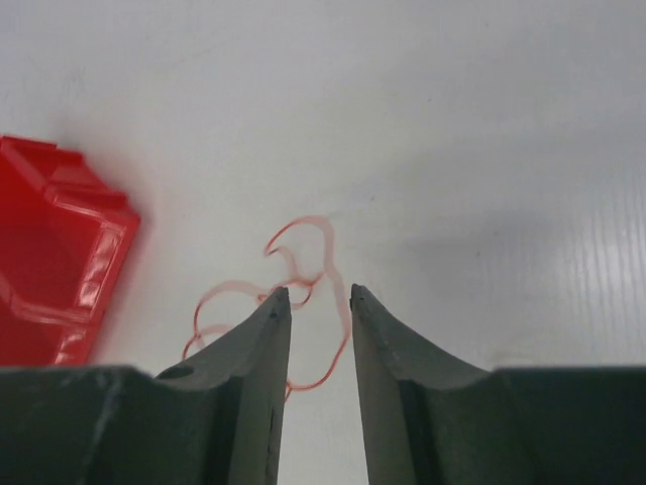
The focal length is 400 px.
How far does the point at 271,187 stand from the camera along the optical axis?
312 mm

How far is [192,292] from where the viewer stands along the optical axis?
35.9cm

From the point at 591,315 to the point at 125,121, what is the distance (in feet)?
1.403

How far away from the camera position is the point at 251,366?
77 millimetres

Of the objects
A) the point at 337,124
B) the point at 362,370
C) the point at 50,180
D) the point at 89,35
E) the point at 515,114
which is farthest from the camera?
the point at 89,35

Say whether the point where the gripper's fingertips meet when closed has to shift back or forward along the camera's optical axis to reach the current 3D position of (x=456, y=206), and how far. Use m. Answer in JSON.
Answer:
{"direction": "forward", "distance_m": 0.096}

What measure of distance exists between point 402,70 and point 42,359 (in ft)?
1.399

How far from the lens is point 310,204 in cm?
29.5

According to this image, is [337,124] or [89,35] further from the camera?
[89,35]

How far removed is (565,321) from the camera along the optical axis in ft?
0.718

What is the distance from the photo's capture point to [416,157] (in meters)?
0.256

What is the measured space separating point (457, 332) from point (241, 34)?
28.5cm

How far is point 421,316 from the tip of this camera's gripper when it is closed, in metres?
0.130

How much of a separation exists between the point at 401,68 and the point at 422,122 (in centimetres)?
4.0

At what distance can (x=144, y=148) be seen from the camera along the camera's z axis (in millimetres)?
384

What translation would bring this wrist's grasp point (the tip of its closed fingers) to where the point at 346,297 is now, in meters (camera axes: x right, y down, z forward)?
(0.018, 0.018, 0.134)

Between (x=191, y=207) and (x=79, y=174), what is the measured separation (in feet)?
0.437

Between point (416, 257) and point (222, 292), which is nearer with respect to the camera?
point (416, 257)

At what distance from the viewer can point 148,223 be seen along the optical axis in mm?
384

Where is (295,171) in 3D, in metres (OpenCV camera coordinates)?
(-0.022, -0.058, 0.301)

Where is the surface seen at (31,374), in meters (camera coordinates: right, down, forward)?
(-0.025, 0.011, 0.034)

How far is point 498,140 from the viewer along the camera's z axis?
0.763 feet

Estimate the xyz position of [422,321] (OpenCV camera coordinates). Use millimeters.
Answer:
(64, 48, 258)

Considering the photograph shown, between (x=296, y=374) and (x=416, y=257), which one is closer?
(x=416, y=257)

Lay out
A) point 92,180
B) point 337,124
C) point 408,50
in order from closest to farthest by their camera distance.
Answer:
point 408,50
point 337,124
point 92,180

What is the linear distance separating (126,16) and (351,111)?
0.282m

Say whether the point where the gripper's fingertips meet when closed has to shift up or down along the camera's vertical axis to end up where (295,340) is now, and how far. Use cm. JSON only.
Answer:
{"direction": "down", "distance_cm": 5.4}
